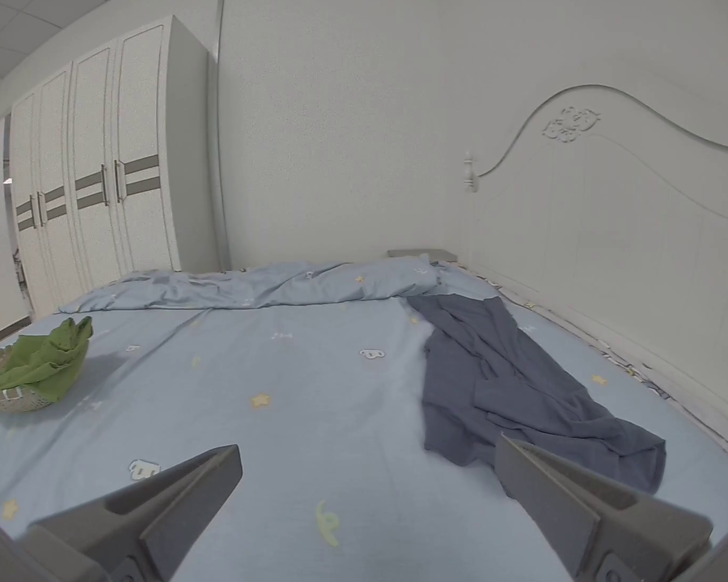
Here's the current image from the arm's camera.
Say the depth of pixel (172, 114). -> Estimated at 3.8 feet.
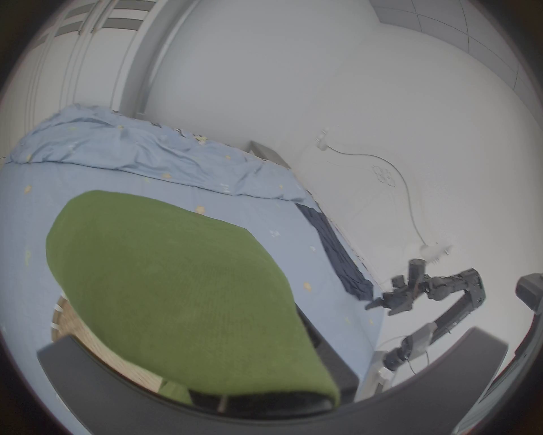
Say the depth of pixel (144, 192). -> Estimated at 1.2 feet.
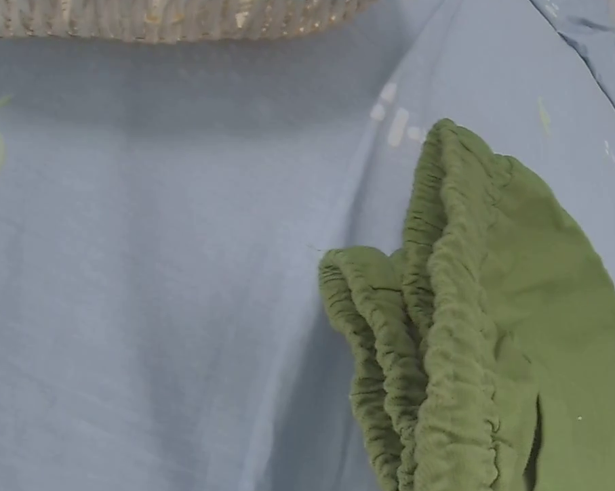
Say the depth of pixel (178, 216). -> Estimated at 0.4 feet.
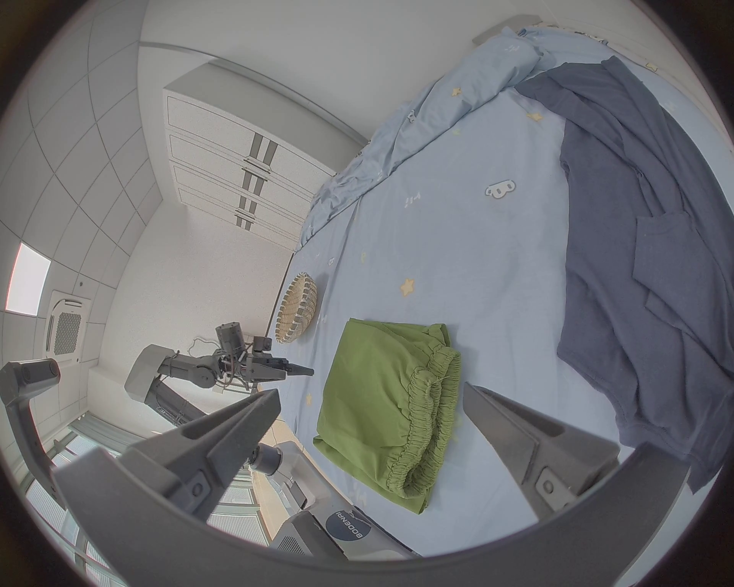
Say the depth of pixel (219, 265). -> Estimated at 9.0 feet.
